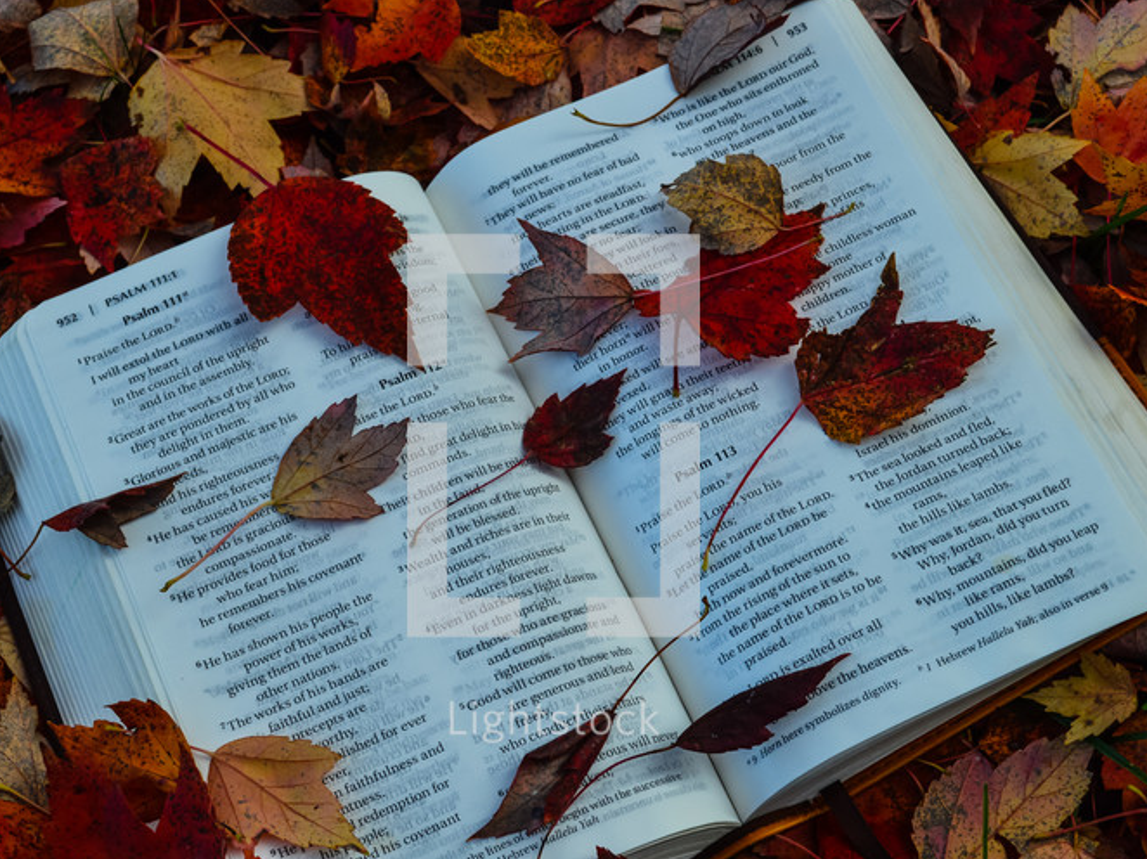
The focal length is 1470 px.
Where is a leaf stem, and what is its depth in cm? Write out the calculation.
Location: (744, 480)
Endpoints: (704, 570), (797, 402)
Span in the image = sqrt((797 - 704)^2 + (570 - 402)^2) = 192 px
Actual span ≈ 5.1 cm
Distance from the camera = focal length * actual span / span in the image = 1470 * 5.1 / 192 = 39.0 cm
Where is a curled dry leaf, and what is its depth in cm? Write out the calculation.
Location: (882, 366)
Endpoints: (801, 399), (990, 331)
Span in the image = sqrt((990 - 801)^2 + (399 - 331)^2) = 201 px
Actual span ≈ 5.3 cm
Distance from the camera = focal length * actual span / span in the image = 1470 * 5.3 / 201 = 38.8 cm
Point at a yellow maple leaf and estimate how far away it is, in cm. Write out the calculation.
Location: (217, 113)
Endpoints: (130, 118), (305, 108)
Span in the image = sqrt((305 - 130)^2 + (118 - 108)^2) = 175 px
Actual span ≈ 5.2 cm
Distance from the camera = focal length * actual span / span in the image = 1470 * 5.2 / 175 = 43.7 cm
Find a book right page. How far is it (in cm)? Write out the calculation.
Location: (818, 510)
Endpoints: (631, 87), (1012, 669)
Span in the image = sqrt((1012 - 631)^2 + (669 - 87)^2) = 696 px
Actual span ≈ 18.6 cm
Distance from the camera = focal length * actual span / span in the image = 1470 * 18.6 / 696 = 39.3 cm
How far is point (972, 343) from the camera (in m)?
0.39
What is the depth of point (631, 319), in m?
0.40
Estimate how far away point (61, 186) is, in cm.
43.5
